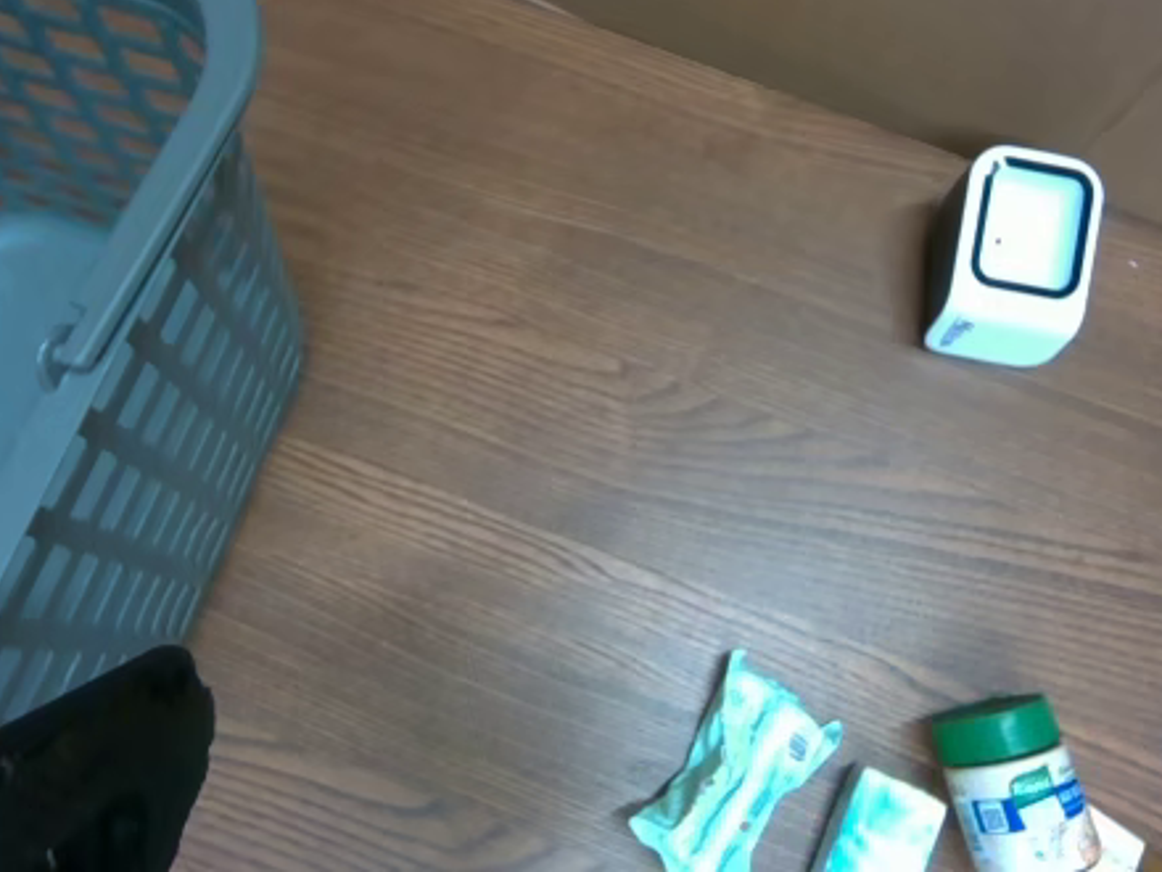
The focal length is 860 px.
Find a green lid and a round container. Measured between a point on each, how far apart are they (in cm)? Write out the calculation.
Green lid: pixel (1002, 727), depth ≈ 46.0 cm
Round container: pixel (1015, 788), depth ≈ 44.8 cm
Difference in the image plane ≈ 2.8 cm
Depth difference = 46.0 - 44.8 = 1.2 cm
Distance = √(difference in the image plane² + depth difference²) = √(2.8² + 1.2²) = 3.0 cm
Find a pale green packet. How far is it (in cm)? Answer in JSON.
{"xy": [761, 749], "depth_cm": 47.6}
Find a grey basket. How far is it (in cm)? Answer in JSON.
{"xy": [59, 484], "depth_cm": 26.6}
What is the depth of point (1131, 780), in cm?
51.8
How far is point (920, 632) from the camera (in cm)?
53.4
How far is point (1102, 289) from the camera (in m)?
0.632
